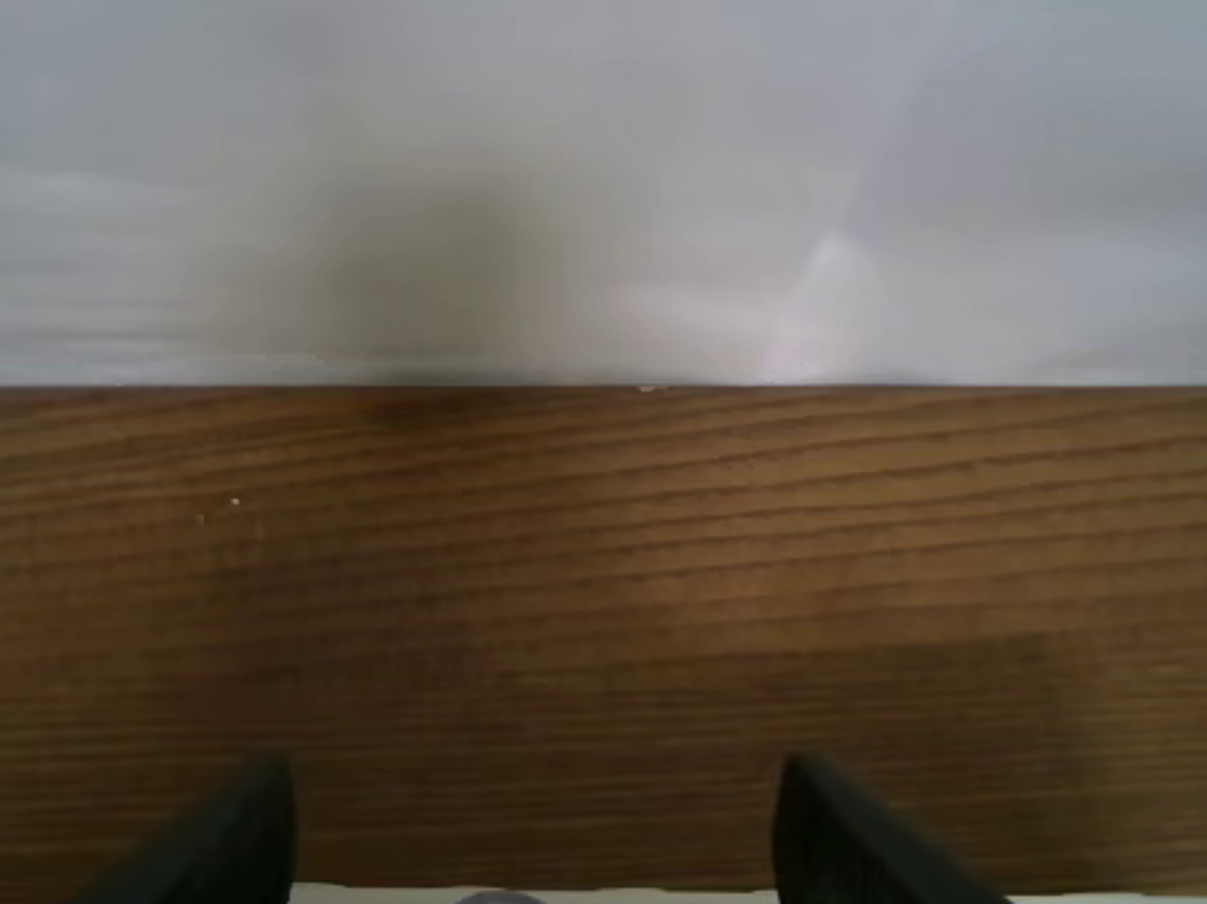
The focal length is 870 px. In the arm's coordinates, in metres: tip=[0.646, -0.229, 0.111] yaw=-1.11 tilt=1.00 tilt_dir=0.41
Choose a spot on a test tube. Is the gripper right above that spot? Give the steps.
Test tube: at (494, 902)
Going straight down, the gripper lands at: (512, 896)
Offset right in the image ≈ -0.004 m
Offset up in the image ≈ -0.001 m
Image right, in the arm's axes = (cos(yaw), sin(yaw)) = (cos(-1.11), sin(-1.11)) = (0.445, -0.896)
Image up, in the arm's axes = (-sin(yaw), cos(yaw)) = (0.896, 0.445)
Move = offset right · image right + offset up · image up = -0.004 · (0.445, -0.896) + (-0.001) · (0.896, 0.445) = (-0.003, 0.003) m
Goal = tip + move = (0.646, -0.229) + (-0.003, 0.003) = (0.643, -0.226) m
Distance to move = √((-0.003)² + 0.003²) = 0.004 m
Lined up (within 0.02 m)? 0.004 < 0.02, so yes
